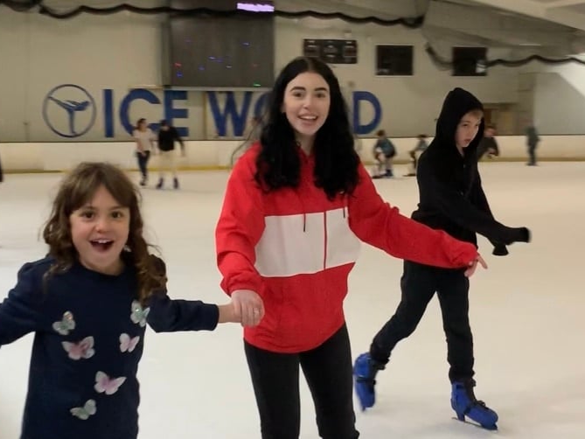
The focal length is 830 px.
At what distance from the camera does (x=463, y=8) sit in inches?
887

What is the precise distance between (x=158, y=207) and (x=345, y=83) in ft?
39.3

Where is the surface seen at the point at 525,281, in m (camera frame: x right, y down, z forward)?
(1.56, 0.41, 5.63)

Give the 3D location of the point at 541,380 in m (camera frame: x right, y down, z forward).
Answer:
(1.04, 0.67, 3.50)

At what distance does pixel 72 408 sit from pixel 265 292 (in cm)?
60

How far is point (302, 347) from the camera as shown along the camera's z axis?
2.04m

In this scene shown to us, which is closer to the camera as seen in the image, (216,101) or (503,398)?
(503,398)

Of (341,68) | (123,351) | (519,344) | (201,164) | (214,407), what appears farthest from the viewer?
(341,68)

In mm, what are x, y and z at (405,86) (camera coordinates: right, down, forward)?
(3022, -3578, 22379)

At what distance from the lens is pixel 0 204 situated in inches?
402

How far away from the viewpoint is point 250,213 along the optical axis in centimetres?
195

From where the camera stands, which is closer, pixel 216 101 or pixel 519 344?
pixel 519 344

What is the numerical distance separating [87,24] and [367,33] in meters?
7.32

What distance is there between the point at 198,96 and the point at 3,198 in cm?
948

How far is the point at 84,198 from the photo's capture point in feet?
5.24

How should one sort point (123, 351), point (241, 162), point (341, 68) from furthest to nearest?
point (341, 68) > point (241, 162) > point (123, 351)

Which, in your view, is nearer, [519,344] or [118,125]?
[519,344]

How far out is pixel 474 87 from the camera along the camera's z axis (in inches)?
911

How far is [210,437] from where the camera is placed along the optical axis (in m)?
2.82

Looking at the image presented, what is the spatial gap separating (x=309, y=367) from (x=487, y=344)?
215 cm

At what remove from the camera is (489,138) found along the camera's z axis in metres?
15.6

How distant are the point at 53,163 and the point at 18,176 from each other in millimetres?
1349

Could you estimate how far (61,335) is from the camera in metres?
1.56
